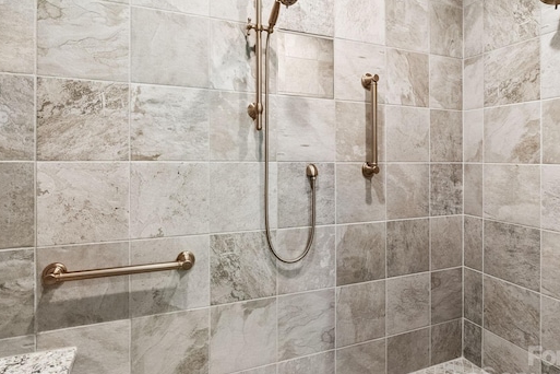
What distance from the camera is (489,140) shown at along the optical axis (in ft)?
5.23

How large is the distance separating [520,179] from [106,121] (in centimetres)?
171

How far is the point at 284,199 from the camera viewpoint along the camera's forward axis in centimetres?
139

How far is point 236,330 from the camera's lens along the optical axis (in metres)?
1.34

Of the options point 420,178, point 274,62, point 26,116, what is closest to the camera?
point 26,116

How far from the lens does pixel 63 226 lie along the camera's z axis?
1.13 m

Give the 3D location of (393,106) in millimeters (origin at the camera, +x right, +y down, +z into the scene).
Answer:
(544, -384, 1558)

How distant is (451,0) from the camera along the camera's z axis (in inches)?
65.7

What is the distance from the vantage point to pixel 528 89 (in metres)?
1.40

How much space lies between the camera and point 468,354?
69.0 inches

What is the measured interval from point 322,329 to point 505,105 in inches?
52.4

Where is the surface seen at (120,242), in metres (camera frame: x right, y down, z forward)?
(-0.56, 0.19, 1.19)

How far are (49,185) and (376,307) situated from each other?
55.3 inches

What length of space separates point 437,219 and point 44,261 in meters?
1.67

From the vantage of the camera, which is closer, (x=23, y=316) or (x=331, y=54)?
(x=23, y=316)

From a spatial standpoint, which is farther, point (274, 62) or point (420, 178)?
point (420, 178)

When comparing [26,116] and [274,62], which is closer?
[26,116]

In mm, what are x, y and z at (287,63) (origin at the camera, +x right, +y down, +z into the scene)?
(34, -511, 1365)

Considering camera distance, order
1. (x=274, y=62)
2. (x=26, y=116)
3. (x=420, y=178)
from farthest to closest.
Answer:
(x=420, y=178) → (x=274, y=62) → (x=26, y=116)

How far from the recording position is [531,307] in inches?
56.3

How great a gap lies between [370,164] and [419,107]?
1.39 feet

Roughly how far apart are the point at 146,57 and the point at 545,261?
178 cm

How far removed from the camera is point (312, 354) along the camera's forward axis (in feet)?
4.81
